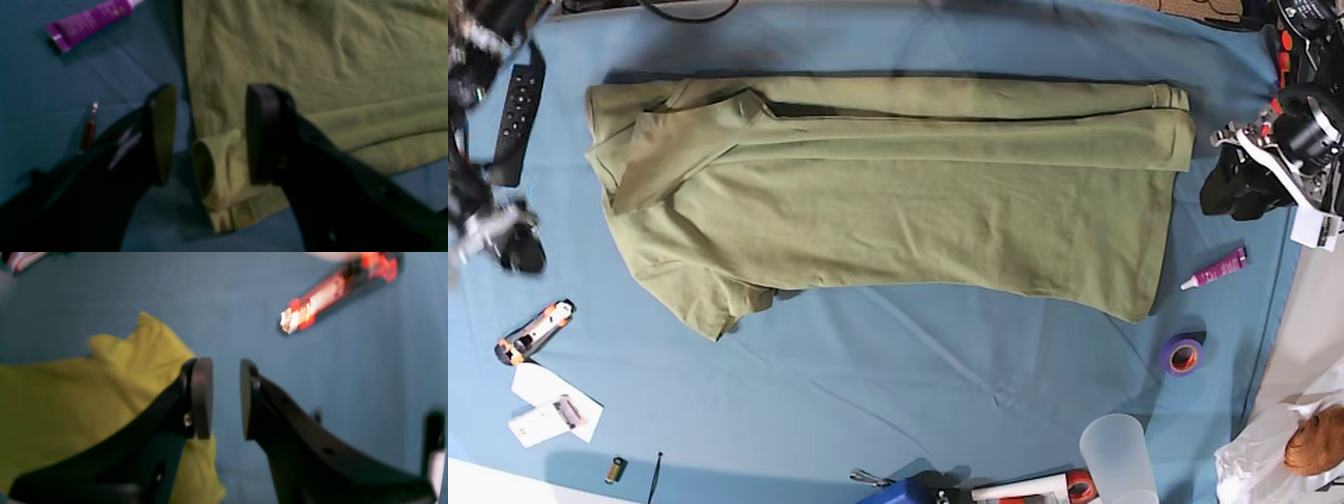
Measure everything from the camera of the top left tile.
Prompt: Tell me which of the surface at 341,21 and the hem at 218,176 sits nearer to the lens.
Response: the hem at 218,176

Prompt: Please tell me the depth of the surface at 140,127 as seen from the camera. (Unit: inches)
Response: approximately 3.4 in

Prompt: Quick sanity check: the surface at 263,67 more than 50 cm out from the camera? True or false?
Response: false

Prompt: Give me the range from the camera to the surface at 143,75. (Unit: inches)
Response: approximately 8.1 in

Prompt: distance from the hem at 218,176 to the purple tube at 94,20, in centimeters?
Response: approximately 16.4 cm

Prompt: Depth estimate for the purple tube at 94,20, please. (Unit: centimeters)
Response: approximately 18.9 cm

